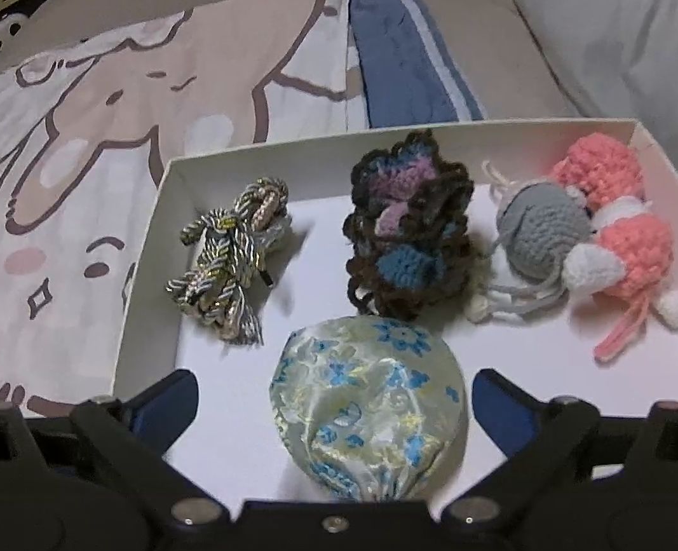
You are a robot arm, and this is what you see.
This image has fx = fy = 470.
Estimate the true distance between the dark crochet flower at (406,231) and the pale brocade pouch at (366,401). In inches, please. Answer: Approximately 3.1 in.
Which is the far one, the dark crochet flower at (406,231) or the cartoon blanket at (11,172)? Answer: That's the cartoon blanket.
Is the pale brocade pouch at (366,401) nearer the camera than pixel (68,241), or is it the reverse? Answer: The pale brocade pouch at (366,401) is closer to the camera.
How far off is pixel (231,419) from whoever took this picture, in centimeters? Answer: 23.1 cm.
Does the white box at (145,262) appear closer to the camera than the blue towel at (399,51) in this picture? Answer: Yes.
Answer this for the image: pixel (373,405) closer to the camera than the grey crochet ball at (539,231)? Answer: Yes.
